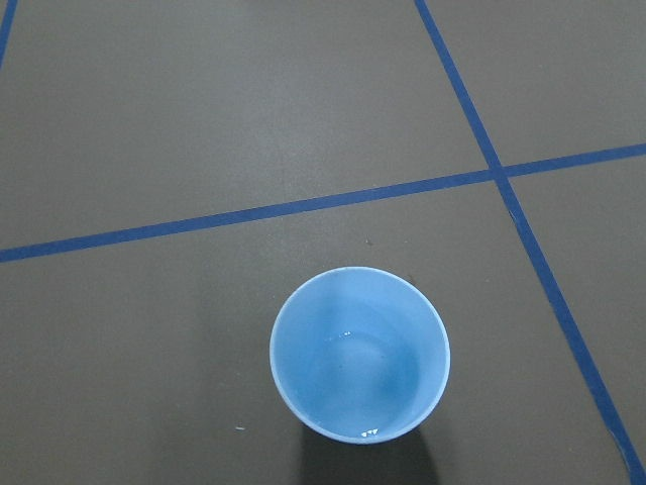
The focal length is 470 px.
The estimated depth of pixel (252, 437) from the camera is 0.263 meters.
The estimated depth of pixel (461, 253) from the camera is 0.318 meters.
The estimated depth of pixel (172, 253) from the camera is 0.322 meters.
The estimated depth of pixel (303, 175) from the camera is 0.352 meters.
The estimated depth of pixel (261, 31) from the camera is 0.434 meters.
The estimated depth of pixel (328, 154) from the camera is 0.362 meters.
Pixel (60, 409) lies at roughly 0.272 meters from the camera.
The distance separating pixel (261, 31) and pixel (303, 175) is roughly 0.172 meters.
